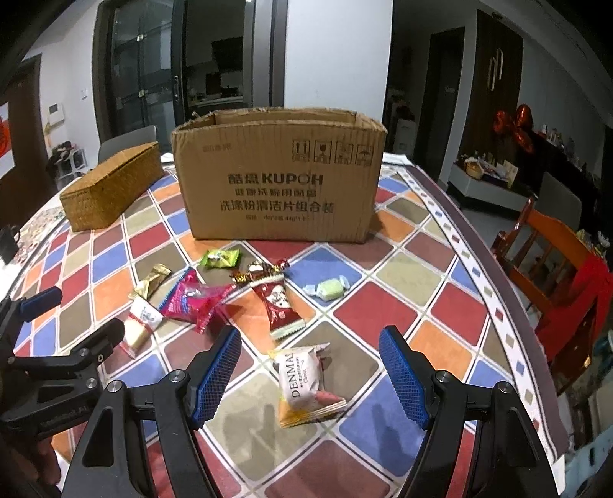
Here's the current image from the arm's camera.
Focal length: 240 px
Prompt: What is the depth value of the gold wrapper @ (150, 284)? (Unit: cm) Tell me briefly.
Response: 22.4 cm, roughly.

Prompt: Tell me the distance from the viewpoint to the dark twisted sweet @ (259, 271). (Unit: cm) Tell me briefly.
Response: Looks like 23.7 cm.

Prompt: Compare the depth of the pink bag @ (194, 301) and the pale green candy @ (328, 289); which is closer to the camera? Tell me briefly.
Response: The pink bag is nearer the lens.

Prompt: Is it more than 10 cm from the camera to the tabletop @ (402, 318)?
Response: yep

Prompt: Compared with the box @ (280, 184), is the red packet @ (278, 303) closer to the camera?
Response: yep

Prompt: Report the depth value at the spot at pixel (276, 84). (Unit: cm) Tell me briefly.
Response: Estimated at 106.2 cm.

